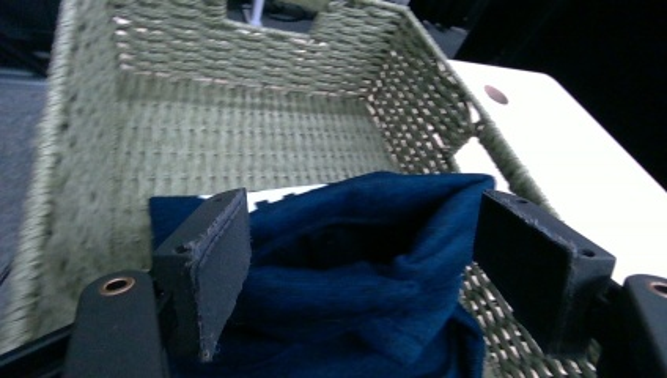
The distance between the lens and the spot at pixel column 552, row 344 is 7 cm.
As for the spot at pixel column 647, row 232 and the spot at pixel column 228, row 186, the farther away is the spot at pixel column 647, row 232.
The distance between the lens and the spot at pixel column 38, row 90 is 111 cm.
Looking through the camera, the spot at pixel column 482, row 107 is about 26 cm away.
